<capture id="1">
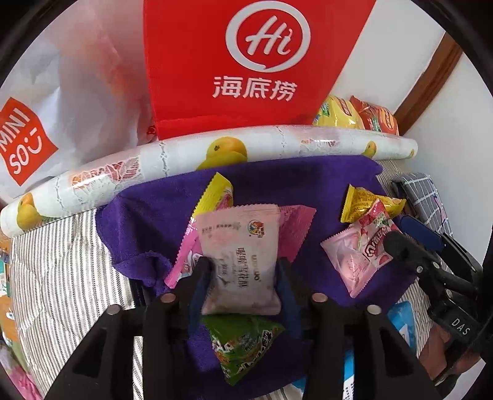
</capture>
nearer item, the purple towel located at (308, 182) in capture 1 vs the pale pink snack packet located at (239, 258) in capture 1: the pale pink snack packet
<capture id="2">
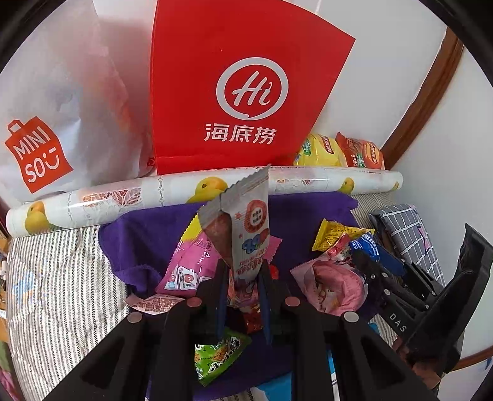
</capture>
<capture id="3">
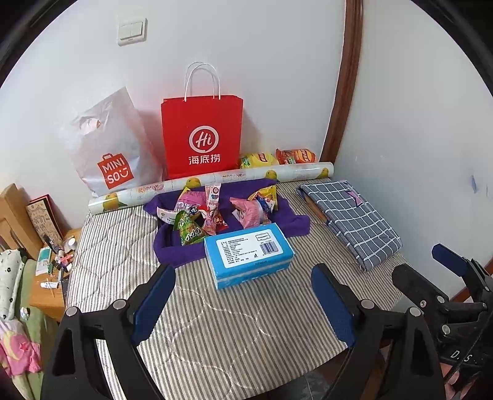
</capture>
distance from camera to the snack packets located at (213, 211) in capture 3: 16.2 inches
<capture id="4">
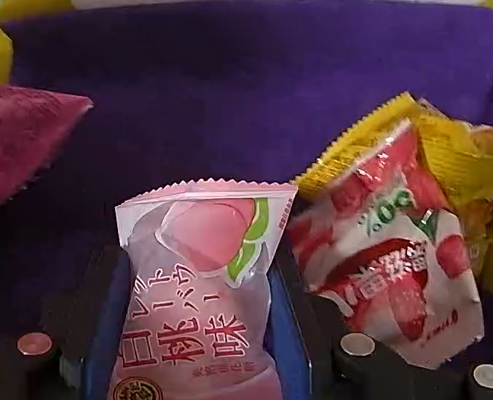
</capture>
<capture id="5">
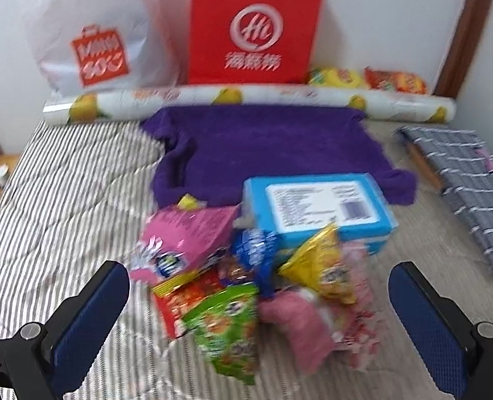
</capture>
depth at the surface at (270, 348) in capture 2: 6.6 inches
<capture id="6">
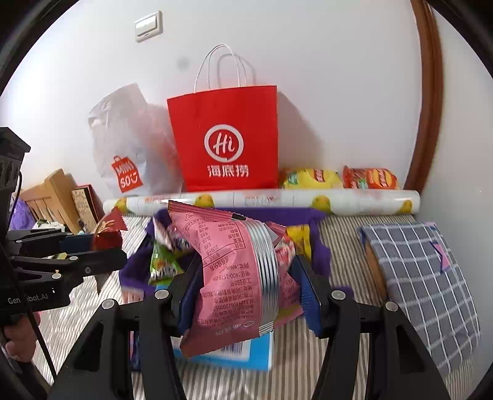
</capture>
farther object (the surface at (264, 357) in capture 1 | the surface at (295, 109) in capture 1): the surface at (295, 109) in capture 1
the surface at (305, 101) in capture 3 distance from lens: 24.8 inches
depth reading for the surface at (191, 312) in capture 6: 3.0 inches
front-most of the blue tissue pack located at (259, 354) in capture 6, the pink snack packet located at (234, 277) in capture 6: the pink snack packet
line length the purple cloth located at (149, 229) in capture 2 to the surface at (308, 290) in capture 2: 8.0 inches
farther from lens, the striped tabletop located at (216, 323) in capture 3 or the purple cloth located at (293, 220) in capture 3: the purple cloth
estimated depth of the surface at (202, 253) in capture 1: 4.8 inches
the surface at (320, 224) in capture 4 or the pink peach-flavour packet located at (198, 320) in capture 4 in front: the pink peach-flavour packet located at (198, 320) in capture 4
